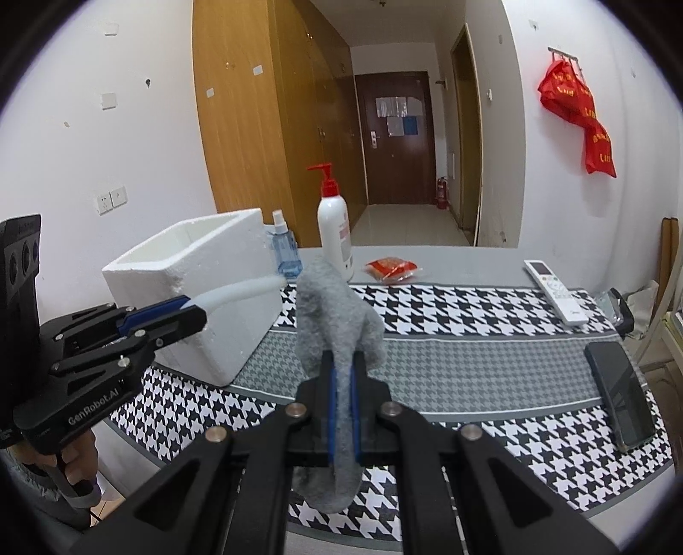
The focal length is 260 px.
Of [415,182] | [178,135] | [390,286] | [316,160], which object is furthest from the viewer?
[415,182]

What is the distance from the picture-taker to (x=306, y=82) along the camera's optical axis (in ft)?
4.758

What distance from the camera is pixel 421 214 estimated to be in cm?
322.6

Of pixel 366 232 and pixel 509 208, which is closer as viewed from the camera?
pixel 509 208

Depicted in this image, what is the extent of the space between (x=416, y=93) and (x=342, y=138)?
1.589 meters

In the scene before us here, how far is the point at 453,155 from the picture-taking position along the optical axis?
266.9 centimetres

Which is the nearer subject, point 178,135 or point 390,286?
point 390,286

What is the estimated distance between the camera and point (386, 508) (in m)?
0.149

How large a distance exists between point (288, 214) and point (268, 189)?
20.2cm

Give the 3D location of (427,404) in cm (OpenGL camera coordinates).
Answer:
(8.4, -11.3, -23.1)

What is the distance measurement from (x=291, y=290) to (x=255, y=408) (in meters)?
0.238

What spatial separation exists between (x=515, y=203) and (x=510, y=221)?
135mm

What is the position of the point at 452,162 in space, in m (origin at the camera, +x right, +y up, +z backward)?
(1.388, 1.616, -2.799)

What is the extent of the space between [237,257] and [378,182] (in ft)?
12.374

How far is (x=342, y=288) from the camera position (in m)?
0.128

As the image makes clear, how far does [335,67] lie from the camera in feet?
6.749

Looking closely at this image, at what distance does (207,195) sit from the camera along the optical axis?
1.489 metres

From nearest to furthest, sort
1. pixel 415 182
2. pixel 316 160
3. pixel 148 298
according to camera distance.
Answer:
pixel 148 298
pixel 316 160
pixel 415 182

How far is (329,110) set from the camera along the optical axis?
1.978 meters

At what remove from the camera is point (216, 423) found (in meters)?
0.231

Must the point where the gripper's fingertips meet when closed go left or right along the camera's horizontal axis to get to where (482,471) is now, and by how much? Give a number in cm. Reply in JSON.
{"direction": "right", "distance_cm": 3.5}

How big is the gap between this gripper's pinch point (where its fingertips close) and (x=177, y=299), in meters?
0.125

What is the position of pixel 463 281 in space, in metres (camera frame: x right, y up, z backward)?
(0.205, 0.014, -0.410)

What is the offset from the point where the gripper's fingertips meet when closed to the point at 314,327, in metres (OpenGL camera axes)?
(-0.015, 0.018, -0.002)

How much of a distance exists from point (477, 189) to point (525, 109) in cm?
166.9

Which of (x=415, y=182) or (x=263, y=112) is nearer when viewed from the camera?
(x=263, y=112)

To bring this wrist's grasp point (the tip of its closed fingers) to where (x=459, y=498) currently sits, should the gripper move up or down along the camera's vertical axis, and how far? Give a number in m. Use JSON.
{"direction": "down", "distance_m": 0.021}
